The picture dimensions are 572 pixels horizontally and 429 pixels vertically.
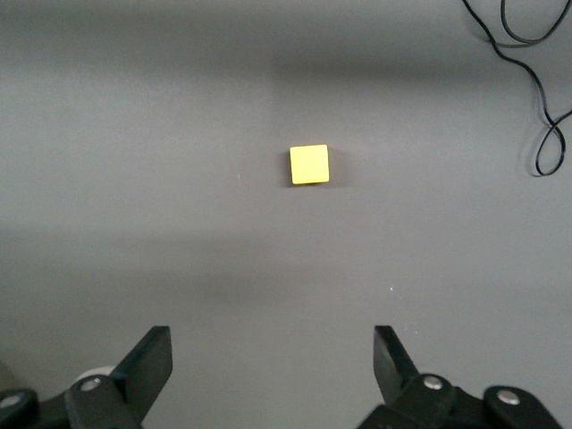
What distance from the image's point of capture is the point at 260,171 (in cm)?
52.4

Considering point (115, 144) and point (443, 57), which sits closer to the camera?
point (443, 57)

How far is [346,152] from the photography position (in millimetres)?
513

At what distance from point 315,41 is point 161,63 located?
22.7cm

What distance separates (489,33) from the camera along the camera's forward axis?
472 millimetres

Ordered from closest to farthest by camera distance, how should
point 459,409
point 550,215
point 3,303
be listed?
point 459,409, point 550,215, point 3,303

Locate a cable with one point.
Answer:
(536,79)

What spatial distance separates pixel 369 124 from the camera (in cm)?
50.4

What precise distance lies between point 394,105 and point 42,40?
1.726 feet

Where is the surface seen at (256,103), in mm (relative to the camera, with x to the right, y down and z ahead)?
(-48, -166, 508)

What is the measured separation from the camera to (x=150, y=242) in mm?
553

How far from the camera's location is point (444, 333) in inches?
21.83

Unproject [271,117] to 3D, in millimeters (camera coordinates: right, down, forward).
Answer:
(-25, -145, 510)

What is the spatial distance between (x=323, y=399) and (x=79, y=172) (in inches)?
21.45

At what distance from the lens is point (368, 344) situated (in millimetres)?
564

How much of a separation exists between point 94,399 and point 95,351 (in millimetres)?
595

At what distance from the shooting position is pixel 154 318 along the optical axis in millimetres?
576

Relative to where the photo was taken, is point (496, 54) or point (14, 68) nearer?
point (496, 54)

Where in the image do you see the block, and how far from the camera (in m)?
(310,164), 0.471 m
